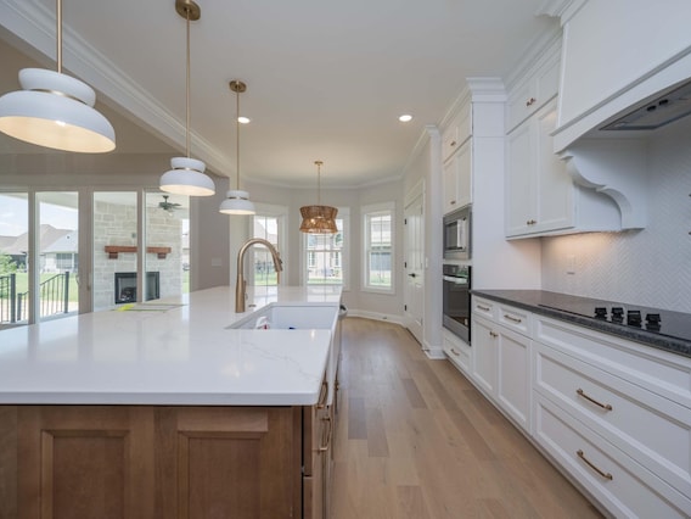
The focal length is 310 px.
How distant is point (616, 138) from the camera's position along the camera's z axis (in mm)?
1702

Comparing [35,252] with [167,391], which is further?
[35,252]

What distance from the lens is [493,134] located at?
267cm

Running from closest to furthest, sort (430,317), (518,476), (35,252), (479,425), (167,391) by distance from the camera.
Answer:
(167,391)
(518,476)
(479,425)
(430,317)
(35,252)

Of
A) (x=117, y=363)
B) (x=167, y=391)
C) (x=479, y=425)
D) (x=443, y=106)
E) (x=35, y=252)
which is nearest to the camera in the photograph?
(x=167, y=391)

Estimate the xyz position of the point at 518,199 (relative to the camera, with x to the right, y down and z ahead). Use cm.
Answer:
(139, -48, 244)

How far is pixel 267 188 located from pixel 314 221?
2.42m

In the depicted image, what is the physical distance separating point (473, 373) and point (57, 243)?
5705 mm

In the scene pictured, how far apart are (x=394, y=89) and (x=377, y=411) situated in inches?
107

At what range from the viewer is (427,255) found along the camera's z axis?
12.2 ft

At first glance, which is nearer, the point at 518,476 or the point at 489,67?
the point at 518,476

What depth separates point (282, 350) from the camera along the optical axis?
91 centimetres

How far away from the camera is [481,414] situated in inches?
90.0

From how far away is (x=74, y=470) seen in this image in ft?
2.25

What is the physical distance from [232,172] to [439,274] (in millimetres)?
3665

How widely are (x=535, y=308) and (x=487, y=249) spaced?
3.20ft

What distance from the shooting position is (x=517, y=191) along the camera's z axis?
2461 mm

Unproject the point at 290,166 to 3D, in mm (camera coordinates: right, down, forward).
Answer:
(-893, -1509, 4977)

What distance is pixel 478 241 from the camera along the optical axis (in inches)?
104

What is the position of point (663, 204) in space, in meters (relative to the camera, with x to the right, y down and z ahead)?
(1.68, -0.29, 1.60)

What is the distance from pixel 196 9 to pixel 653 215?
288cm

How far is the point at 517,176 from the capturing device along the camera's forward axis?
2462 millimetres
